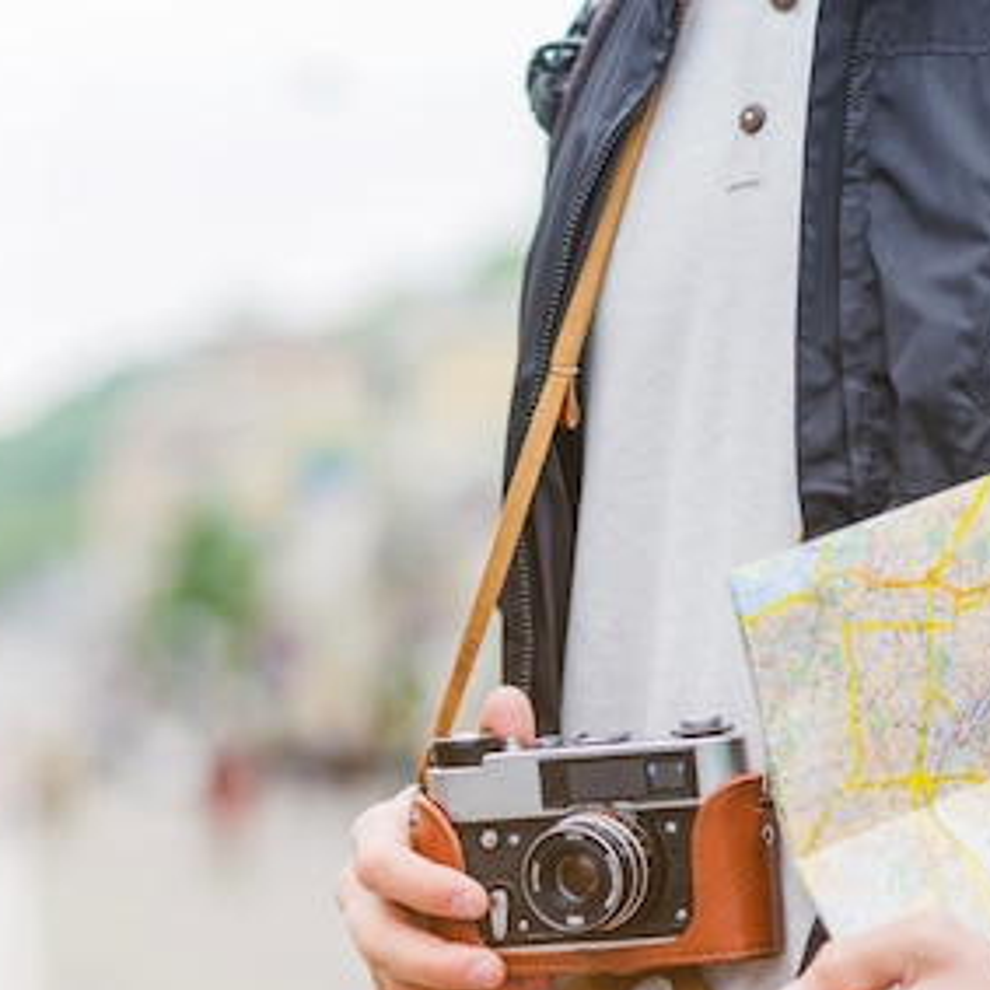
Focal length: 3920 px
Q1. What is the maximum extent of the vintage camera? A rough figure will do. Reply in plain English.
A1. Estimated 14 centimetres.

Q2. Find the true width of the camera lens. A rough figure will do. Reply in plain English.
A2. That'd be about 5 centimetres.

Q3. Not the pixel distance, the real one: how far is the camera strap @ (547, 418) from the vintage camera @ (610, 848)? A rough figure will do. Reply in plain English.
A3. Somewhere around 22 centimetres.

